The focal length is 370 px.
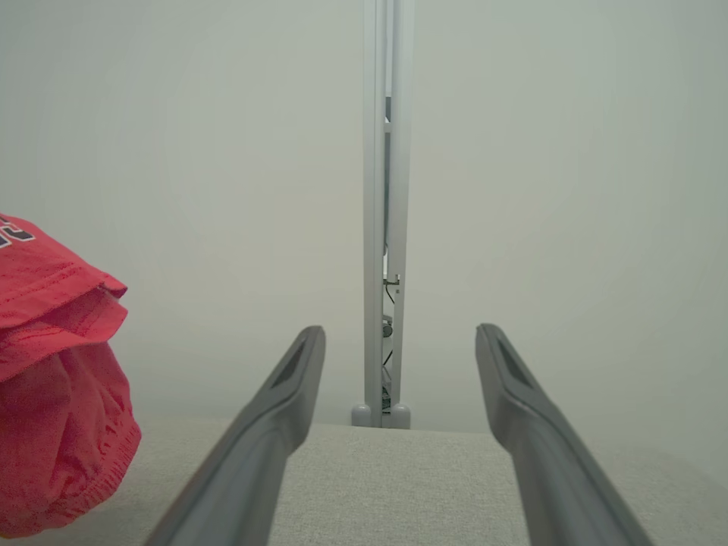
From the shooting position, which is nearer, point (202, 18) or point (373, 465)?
point (373, 465)

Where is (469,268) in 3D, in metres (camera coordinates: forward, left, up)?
(0.642, -0.183, 0.007)

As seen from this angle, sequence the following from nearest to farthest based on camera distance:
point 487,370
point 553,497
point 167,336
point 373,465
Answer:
1. point 553,497
2. point 487,370
3. point 373,465
4. point 167,336

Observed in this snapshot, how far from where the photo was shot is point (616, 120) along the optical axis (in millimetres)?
571

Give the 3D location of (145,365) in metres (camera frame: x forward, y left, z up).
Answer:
(0.734, 0.420, -0.178)

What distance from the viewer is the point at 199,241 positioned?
68.6 centimetres

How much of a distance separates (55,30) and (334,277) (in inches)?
23.72

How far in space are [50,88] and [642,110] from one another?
0.961 metres

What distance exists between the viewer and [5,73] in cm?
66.7

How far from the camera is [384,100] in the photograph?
628 millimetres

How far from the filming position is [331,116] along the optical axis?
2.077ft

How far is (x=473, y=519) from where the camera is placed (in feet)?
0.921

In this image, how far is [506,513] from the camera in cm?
28.6

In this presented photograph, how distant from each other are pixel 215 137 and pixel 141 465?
50.8 centimetres

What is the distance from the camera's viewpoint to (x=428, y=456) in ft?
1.230

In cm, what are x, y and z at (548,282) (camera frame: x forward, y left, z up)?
(62.3, -31.8, -1.6)

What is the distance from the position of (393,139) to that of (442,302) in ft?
0.943

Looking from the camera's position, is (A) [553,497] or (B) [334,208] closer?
(A) [553,497]

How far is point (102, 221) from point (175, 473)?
1.738 ft

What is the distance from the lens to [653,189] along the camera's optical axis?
0.575 m

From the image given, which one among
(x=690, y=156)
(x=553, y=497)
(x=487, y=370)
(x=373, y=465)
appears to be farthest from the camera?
(x=690, y=156)

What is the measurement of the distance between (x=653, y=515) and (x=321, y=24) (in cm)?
74.5
